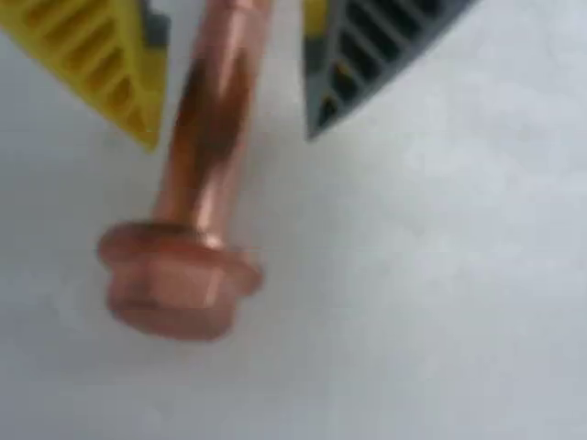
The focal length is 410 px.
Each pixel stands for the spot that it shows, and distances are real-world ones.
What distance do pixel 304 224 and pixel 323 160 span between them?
2.4 centimetres

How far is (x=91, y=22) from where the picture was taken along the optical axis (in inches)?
2.88

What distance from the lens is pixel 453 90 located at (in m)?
0.15

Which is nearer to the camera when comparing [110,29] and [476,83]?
[110,29]

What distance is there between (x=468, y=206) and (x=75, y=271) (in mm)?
148

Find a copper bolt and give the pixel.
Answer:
[197, 276]

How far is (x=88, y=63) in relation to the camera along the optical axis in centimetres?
8.0

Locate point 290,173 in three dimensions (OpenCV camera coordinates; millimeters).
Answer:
(-1, -17, 151)

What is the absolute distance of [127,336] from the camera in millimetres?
160

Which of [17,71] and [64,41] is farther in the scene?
[17,71]

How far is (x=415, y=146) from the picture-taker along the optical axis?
5.89 inches

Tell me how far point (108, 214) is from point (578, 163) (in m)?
0.17

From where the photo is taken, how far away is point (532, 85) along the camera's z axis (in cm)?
14.7

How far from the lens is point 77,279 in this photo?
157 millimetres

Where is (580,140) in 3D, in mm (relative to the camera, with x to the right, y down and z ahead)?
(104, -29, 150)

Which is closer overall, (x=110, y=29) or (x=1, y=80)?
(x=110, y=29)

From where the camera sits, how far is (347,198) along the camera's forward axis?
15.2cm

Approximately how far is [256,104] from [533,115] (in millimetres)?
99
